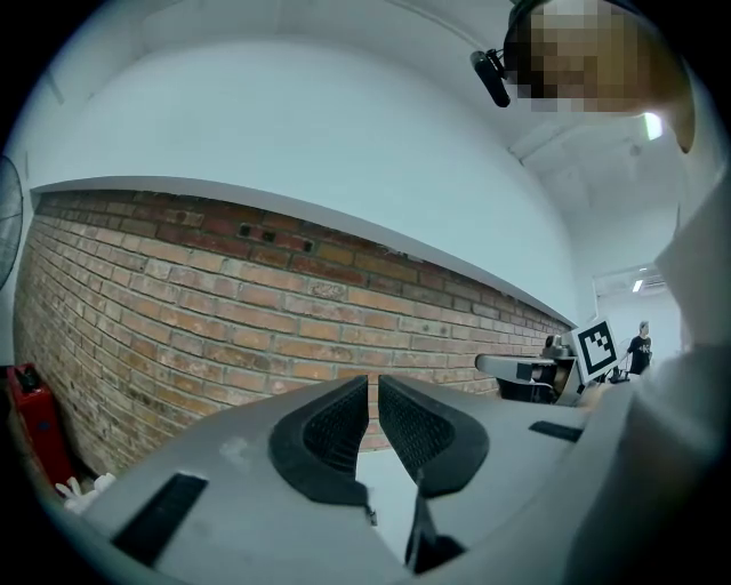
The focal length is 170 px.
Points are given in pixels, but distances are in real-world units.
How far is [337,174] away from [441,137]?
608mm

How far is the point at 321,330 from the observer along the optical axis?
46.4 centimetres

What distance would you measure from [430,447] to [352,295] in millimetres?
459

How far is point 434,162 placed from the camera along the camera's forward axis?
53.2cm

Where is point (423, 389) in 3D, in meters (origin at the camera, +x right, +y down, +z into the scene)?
(0.030, 0.053, 0.085)

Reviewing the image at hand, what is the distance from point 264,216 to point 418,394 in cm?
56.4

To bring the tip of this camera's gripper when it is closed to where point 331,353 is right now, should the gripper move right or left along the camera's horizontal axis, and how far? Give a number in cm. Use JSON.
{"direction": "left", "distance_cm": 10.9}

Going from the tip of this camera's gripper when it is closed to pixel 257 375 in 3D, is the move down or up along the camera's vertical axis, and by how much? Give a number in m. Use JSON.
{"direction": "down", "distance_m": 0.170}

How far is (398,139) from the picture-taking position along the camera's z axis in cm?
48.6

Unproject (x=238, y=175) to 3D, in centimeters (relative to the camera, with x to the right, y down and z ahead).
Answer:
(-30.4, -27.4, 30.2)

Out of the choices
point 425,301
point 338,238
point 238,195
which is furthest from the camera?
point 425,301

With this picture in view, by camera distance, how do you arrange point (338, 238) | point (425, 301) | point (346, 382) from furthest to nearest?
point (425, 301)
point (338, 238)
point (346, 382)

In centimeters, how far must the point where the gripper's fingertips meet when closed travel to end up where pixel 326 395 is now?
4.3

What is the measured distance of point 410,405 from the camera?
0.250 ft

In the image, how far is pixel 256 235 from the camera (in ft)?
1.41

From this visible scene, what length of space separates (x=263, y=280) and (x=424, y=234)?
1.517 feet

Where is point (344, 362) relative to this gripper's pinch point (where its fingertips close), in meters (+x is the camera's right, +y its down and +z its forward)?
(-0.075, 0.152, 0.362)

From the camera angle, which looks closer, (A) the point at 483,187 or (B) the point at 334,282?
(B) the point at 334,282

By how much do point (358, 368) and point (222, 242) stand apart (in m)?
0.54

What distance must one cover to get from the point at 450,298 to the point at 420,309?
0.15m

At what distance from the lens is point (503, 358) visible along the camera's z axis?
0.611 feet

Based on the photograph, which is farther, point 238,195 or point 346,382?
point 238,195

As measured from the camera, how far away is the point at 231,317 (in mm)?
384

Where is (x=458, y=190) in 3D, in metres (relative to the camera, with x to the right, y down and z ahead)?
(0.344, -0.385, 0.554)

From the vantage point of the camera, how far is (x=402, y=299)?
565 mm

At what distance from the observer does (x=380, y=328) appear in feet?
1.72
